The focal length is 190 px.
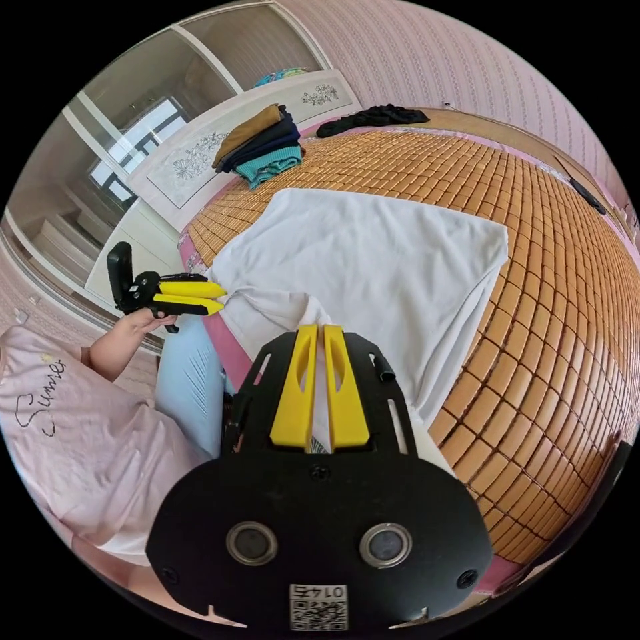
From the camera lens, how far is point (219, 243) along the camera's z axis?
0.418m

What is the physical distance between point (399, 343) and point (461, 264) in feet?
0.331

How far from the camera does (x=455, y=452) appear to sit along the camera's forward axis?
0.345ft

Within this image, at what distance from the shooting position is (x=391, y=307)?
0.172 meters

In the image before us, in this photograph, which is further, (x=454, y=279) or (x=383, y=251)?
(x=383, y=251)

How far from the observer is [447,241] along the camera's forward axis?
16.2 cm

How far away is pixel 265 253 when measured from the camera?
29.0cm

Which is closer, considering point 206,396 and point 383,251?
point 383,251

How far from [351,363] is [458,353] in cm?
10.4

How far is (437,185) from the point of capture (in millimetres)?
234

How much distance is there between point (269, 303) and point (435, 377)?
0.193 m

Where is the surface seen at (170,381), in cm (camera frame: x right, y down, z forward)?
(-34.8, 12.7, 33.6)

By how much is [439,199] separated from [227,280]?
0.382m

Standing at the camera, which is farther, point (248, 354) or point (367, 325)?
point (248, 354)

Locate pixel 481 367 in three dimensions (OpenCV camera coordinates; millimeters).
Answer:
(138, 36, 123)

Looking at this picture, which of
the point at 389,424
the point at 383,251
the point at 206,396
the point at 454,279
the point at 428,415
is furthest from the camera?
the point at 206,396

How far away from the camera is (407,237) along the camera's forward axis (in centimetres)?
19.0

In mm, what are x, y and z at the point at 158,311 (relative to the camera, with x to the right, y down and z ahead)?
(-252, -22, 223)

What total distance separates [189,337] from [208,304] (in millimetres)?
211

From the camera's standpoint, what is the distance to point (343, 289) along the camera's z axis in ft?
0.660

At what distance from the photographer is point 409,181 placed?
26.0 centimetres

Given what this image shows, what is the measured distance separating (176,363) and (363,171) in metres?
0.610

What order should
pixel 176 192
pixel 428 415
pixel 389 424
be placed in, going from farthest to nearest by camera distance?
pixel 176 192
pixel 428 415
pixel 389 424
